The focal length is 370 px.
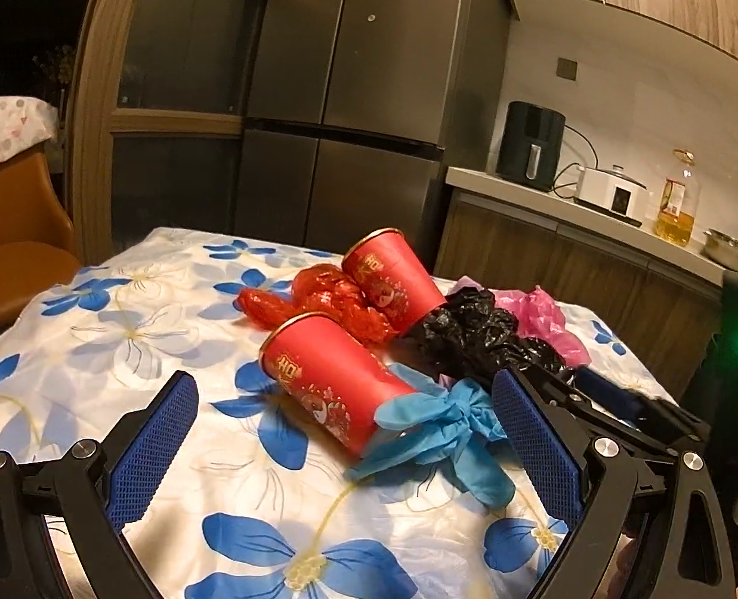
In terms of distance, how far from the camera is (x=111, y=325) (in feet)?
0.796

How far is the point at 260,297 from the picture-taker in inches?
11.62

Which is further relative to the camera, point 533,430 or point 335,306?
point 335,306

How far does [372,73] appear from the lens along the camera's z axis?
83.8 centimetres

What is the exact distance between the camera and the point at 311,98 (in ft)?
3.105

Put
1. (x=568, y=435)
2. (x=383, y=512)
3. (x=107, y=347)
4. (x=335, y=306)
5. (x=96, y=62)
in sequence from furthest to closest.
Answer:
(x=96, y=62) > (x=335, y=306) > (x=107, y=347) > (x=383, y=512) > (x=568, y=435)

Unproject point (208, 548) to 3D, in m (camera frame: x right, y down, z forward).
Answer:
(-0.068, 0.113, 0.122)

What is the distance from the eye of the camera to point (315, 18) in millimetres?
851

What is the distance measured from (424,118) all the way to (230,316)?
2.434 feet

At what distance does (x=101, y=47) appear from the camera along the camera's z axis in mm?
583

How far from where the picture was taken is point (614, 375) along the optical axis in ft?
1.221

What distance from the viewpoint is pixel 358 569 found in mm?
134

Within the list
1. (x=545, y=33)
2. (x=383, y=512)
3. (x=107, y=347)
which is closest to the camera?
(x=383, y=512)

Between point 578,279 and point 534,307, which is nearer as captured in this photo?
point 534,307

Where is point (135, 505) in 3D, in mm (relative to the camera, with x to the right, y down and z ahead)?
(-54, 51, 63)

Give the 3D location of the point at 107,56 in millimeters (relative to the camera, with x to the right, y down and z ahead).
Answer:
(-698, -642, 615)

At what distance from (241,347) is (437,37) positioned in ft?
2.871

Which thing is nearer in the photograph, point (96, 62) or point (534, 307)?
point (534, 307)

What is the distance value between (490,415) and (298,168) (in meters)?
1.005

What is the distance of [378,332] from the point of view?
0.949 ft

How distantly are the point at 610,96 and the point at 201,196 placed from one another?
1655 mm

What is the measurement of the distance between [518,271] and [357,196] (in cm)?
49.7

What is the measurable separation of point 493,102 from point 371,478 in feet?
4.583
